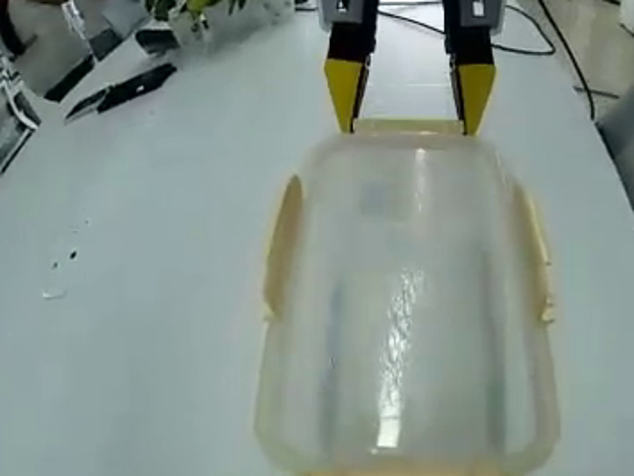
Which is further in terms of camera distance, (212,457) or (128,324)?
(128,324)

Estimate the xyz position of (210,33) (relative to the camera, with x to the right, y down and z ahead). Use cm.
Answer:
(-24.3, -42.8, 68.6)

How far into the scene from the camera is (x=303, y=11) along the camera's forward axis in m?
0.707

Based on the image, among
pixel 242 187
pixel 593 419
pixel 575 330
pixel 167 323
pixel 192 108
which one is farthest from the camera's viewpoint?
pixel 192 108

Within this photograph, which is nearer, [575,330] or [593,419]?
[593,419]

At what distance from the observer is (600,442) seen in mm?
156

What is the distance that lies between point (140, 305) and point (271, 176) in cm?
16.7

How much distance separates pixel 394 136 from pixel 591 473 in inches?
9.19

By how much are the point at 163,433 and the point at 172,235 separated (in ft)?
0.594

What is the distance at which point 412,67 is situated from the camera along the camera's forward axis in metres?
0.455

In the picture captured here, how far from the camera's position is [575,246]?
24.6 centimetres

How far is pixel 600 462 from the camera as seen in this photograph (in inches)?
5.85

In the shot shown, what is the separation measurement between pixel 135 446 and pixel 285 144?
310mm

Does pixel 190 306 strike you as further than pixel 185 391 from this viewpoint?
Yes

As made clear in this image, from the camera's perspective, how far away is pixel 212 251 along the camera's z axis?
32.0cm

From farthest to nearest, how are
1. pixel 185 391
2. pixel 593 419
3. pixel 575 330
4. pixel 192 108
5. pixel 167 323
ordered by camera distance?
pixel 192 108, pixel 167 323, pixel 185 391, pixel 575 330, pixel 593 419

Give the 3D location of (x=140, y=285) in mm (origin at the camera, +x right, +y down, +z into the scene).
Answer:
(-164, 35, 320)

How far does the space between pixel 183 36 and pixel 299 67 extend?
384 mm

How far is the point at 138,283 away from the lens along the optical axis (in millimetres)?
322

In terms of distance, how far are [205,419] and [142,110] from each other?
529mm

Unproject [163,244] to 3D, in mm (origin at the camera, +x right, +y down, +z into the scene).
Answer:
(-147, 0, 343)

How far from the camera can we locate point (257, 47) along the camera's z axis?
610 mm

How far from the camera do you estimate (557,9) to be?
267.0cm
